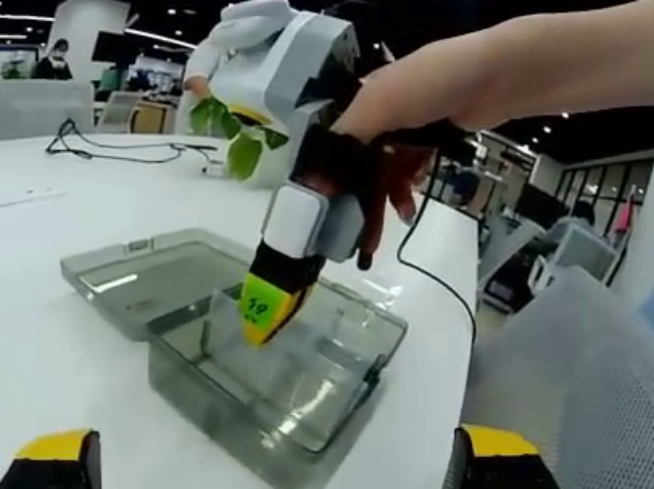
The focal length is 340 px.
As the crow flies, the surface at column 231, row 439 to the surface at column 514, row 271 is 301.7 cm.
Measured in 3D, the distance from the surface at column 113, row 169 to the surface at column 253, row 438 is 61.9 cm.
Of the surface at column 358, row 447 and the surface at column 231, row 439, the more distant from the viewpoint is the surface at column 358, row 447.
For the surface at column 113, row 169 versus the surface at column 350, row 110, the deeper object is the surface at column 113, row 169.
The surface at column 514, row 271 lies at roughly 264.6 cm from the camera.
